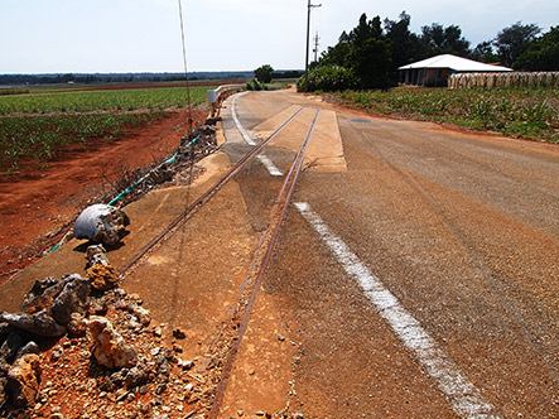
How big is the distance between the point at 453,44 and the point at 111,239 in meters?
93.8

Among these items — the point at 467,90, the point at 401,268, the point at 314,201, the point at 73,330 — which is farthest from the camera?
the point at 467,90

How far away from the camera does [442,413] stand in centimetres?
247

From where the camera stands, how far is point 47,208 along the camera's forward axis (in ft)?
26.2

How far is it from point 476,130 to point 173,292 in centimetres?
1398

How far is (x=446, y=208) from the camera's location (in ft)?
19.3

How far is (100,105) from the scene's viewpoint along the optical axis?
34629 millimetres

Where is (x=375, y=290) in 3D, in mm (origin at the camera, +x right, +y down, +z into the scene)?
(1001, 858, 3769)

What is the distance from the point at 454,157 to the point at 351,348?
26.0ft

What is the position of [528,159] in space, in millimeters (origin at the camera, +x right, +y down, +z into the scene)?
(6272, -1273, 9288)

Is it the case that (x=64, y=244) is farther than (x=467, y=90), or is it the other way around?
(x=467, y=90)

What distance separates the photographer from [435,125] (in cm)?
1521

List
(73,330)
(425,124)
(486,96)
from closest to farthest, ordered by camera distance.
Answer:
(73,330)
(425,124)
(486,96)

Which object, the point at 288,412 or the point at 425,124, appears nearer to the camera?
the point at 288,412

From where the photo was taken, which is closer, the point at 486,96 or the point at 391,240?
the point at 391,240

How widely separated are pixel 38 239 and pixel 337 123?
11.9 meters

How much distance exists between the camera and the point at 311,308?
3506 mm

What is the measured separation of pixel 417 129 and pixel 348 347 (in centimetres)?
1266

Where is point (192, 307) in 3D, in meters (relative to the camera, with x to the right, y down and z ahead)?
(-0.90, 1.00, 3.52)

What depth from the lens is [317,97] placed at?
29.5 meters

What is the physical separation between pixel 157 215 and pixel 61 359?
312 centimetres

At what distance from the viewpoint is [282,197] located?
631 cm

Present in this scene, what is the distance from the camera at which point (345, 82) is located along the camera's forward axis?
3570cm
